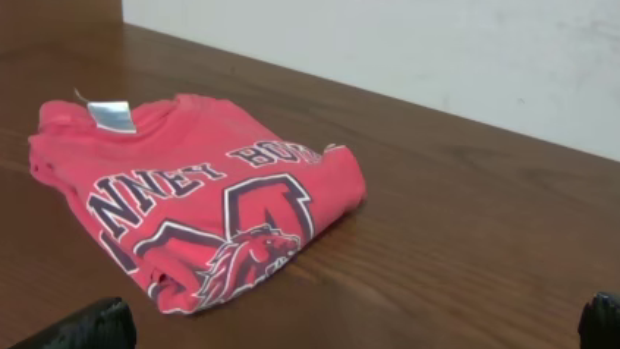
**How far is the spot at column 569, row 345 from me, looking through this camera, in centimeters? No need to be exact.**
32

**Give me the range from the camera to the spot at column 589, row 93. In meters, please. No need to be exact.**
0.54

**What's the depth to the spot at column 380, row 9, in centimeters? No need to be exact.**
60

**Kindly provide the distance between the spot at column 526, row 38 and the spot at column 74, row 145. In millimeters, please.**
491

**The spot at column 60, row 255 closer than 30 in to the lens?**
Yes

